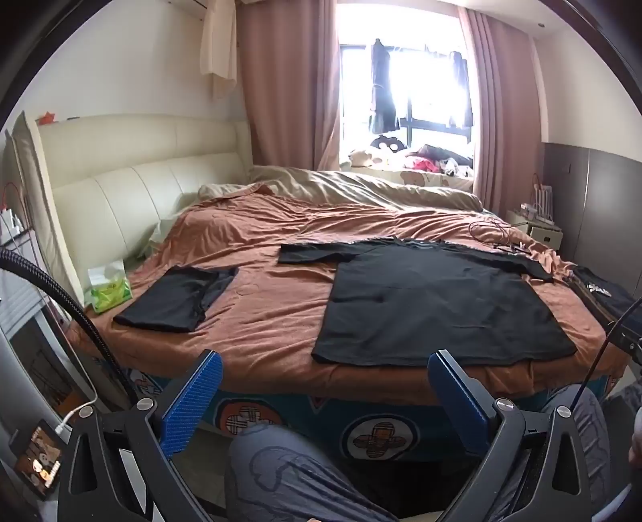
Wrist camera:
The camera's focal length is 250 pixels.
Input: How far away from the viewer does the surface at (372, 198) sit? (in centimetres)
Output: 130.3 centimetres.
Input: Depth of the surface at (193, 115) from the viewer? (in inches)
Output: 45.2 inches.
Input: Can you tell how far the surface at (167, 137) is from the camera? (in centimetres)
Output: 90.6 centimetres.
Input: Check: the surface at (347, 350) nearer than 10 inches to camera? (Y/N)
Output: N.
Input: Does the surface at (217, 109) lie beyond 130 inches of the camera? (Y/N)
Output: N.
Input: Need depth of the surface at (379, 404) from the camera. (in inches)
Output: 14.3 inches.
